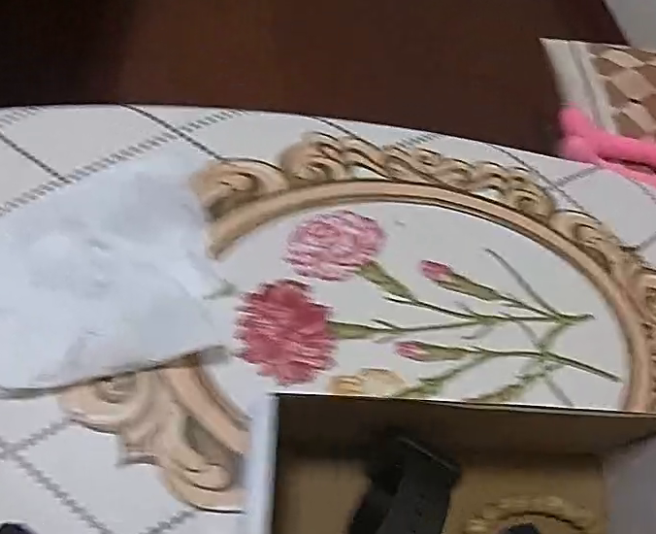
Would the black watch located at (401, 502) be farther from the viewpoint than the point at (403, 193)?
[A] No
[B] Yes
A
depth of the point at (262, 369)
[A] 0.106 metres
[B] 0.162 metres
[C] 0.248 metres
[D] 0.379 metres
C
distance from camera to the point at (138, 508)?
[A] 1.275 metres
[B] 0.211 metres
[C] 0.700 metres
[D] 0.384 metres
B
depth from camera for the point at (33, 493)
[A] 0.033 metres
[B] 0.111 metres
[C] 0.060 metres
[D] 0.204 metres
D
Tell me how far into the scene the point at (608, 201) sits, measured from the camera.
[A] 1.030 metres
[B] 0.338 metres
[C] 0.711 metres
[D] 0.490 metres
B
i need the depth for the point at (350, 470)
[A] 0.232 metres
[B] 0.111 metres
A
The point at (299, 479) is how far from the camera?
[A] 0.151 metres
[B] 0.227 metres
B
